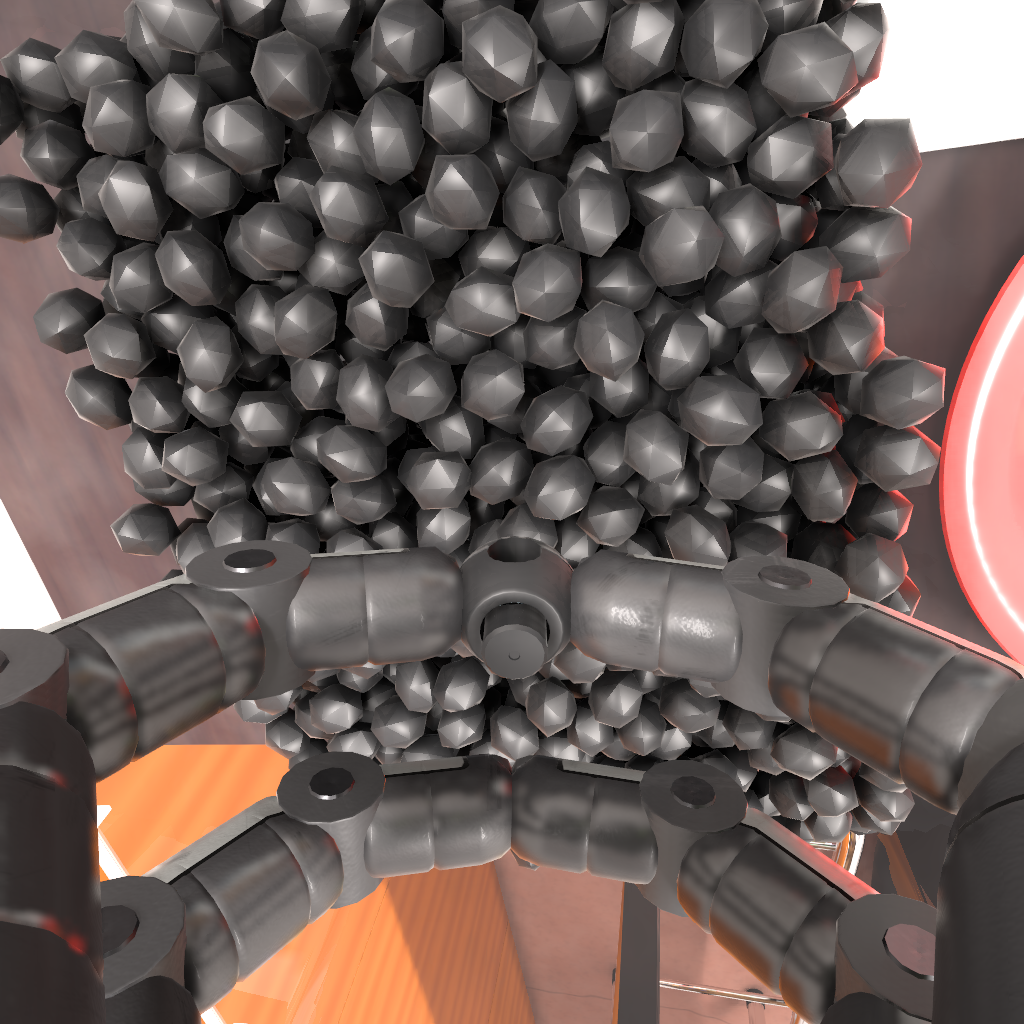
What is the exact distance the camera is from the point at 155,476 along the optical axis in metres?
0.23

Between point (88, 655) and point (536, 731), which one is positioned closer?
point (88, 655)

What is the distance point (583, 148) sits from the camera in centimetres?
19.0

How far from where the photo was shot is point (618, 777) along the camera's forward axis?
11.9 cm

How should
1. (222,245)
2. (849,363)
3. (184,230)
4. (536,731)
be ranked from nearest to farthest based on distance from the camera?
(849,363) < (184,230) < (222,245) < (536,731)

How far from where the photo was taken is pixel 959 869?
0.06 meters

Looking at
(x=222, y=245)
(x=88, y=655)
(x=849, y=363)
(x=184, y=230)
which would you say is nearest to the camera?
(x=88, y=655)

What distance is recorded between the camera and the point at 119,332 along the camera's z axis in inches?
8.36

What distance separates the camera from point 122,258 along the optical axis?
0.21 m

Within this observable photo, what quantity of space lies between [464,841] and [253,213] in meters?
0.16

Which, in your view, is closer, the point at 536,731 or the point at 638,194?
the point at 638,194

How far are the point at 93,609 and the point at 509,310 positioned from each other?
0.433 ft

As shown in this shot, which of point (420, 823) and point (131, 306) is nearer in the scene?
point (420, 823)

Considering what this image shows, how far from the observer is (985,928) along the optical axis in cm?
5.3

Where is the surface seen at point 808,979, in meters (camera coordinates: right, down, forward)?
(0.036, 0.057, 0.093)

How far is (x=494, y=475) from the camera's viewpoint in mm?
212

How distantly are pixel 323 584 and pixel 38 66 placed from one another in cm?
19.1

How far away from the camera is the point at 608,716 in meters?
0.25

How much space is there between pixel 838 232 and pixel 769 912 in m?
0.15

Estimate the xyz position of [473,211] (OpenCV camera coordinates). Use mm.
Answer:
(-9, -71, 180)

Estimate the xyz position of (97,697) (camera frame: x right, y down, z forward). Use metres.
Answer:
(-0.042, 0.019, 0.078)

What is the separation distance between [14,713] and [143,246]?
0.18m

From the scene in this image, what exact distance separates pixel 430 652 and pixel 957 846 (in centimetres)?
6.4
